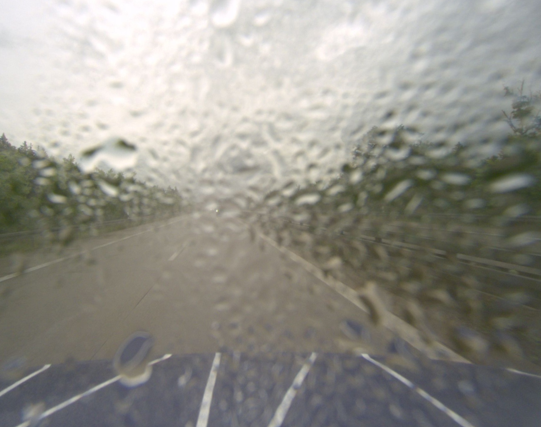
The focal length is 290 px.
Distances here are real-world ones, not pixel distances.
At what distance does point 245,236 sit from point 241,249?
4.80 m

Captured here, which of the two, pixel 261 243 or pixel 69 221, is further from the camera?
pixel 69 221

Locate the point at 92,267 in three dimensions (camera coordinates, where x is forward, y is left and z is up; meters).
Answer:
(7.42, 5.14, -1.56)

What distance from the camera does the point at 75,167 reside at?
764 inches

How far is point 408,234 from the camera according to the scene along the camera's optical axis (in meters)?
17.1

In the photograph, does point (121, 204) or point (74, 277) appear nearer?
point (74, 277)

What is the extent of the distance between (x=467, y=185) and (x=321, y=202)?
96.6 feet

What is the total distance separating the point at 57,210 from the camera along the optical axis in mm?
18519

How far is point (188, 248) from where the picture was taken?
10.9m

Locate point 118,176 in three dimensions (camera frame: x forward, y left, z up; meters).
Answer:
(33.33, 19.47, 4.74)

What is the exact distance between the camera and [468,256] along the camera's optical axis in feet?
34.0

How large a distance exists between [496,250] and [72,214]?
24.1 m

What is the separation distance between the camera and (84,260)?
28.0 ft

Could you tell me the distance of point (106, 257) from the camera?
29.6ft

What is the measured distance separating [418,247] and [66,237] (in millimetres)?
17641

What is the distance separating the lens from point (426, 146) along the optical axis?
68545 mm

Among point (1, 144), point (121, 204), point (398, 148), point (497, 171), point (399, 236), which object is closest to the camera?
point (399, 236)

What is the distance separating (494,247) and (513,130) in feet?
136

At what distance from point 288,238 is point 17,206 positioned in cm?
1413

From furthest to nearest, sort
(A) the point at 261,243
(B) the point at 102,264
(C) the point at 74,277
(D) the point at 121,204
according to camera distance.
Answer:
(D) the point at 121,204
(A) the point at 261,243
(B) the point at 102,264
(C) the point at 74,277

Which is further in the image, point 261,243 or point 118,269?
point 261,243

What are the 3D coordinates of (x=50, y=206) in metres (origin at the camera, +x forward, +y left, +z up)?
(16.64, 14.71, 0.46)

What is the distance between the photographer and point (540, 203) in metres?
20.7
